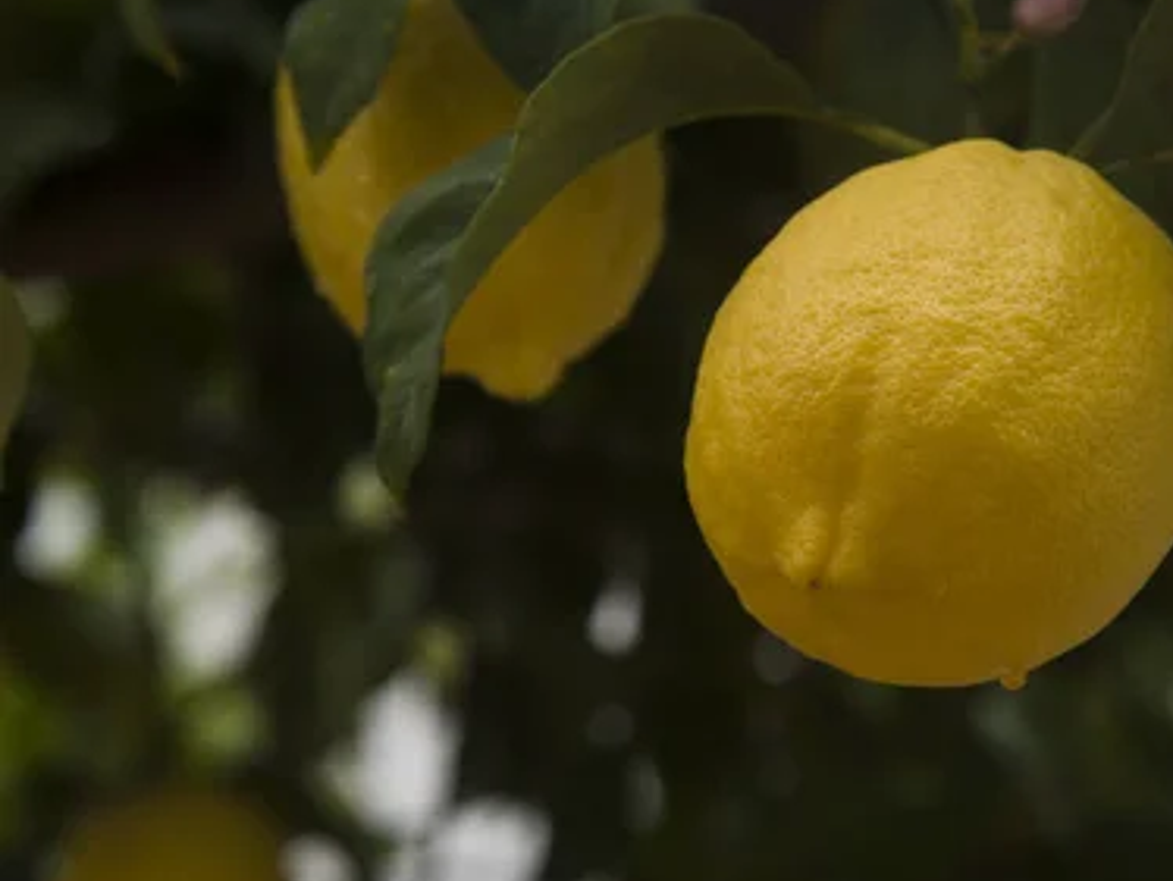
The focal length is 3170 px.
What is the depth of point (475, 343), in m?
0.457
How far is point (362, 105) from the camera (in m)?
0.450
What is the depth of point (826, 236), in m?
0.405
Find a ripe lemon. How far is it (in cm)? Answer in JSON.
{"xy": [951, 418], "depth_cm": 38.8}
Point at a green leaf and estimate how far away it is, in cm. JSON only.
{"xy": [528, 180], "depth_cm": 40.7}
